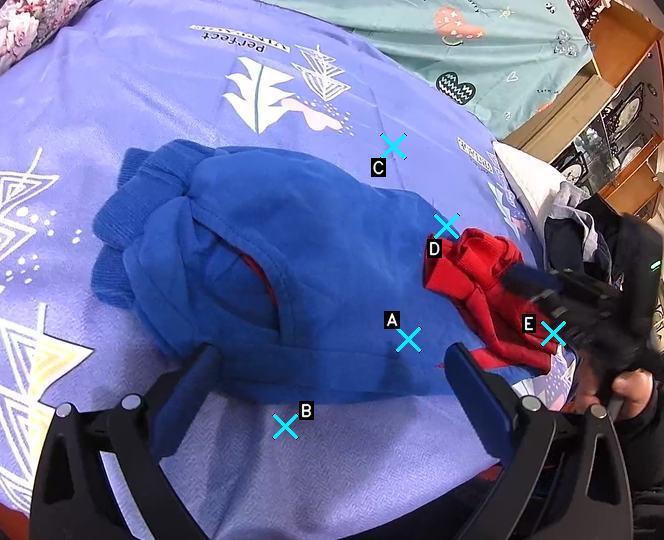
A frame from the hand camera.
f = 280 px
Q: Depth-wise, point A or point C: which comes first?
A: point A
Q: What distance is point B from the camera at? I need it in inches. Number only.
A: 4.6
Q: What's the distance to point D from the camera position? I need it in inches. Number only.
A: 11.1
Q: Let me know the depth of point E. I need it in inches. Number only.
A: 8.5
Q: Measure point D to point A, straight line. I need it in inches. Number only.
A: 6.2
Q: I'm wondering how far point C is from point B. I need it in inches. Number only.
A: 15.2
